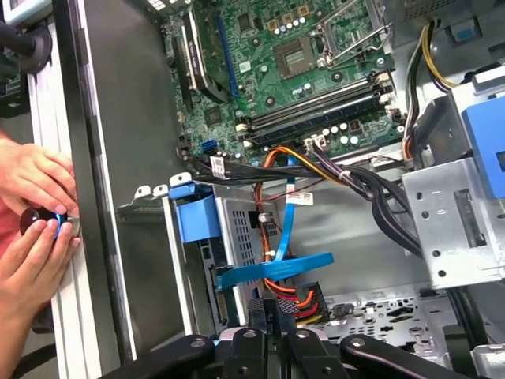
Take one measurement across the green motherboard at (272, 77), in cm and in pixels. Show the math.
True span: about 25.7 cm
Endpoints: (174, 87), (393, 65)
Span in the image = sqrt((393 - 174)^2 + (87 - 65)^2) = 220 px
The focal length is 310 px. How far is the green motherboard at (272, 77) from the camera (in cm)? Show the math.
Distance = focal length * true span / span in the image = 310 * 25.7 / 220 = 36.2 cm
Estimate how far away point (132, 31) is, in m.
0.345
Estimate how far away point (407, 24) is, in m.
0.282
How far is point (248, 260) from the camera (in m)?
0.244
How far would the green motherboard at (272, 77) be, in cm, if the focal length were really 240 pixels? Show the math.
Distance = focal length * true span / span in the image = 240 * 25.7 / 220 = 28.0 cm
